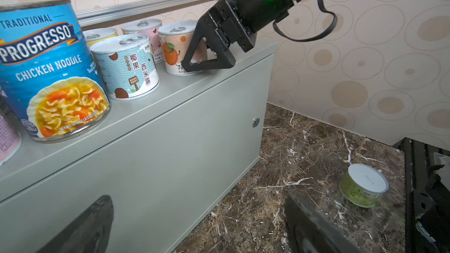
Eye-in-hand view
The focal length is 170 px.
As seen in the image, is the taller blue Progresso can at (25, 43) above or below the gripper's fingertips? Above.
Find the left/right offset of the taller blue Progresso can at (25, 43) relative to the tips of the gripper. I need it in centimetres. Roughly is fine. 13 cm left.
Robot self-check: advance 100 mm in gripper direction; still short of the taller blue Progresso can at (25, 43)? No.
